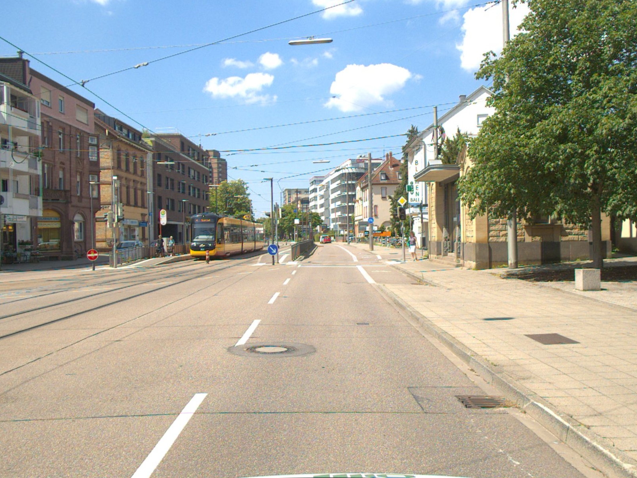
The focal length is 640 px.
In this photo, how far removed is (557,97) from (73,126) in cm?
4986

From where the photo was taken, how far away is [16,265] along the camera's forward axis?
1827 inches

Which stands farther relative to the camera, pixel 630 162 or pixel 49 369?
pixel 630 162

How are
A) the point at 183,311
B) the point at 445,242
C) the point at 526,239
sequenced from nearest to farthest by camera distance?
the point at 183,311
the point at 526,239
the point at 445,242

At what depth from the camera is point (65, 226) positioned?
5330 cm

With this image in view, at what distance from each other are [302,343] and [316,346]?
0.38 meters

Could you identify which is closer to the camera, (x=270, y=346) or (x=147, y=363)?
(x=147, y=363)

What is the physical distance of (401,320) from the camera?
1221 centimetres

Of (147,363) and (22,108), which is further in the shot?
(22,108)

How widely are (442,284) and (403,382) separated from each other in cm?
1366

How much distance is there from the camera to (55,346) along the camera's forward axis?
9893 millimetres

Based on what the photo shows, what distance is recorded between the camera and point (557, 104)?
19.7 metres

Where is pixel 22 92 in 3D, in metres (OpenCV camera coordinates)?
(-21.42, -10.13, 46.87)

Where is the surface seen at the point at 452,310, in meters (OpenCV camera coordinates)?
(2.70, 1.36, 12.90)

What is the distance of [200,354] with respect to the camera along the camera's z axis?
870 centimetres

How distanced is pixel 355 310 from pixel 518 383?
7.45m

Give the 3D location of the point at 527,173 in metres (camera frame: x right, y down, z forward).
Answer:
(6.48, -1.93, 19.84)

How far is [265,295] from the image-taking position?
691 inches

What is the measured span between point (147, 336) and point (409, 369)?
4.82 metres

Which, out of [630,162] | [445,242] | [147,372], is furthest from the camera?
[445,242]

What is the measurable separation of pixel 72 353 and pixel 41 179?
4302 centimetres

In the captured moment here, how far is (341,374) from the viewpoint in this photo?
7419 mm

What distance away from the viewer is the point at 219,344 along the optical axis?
9.51 metres
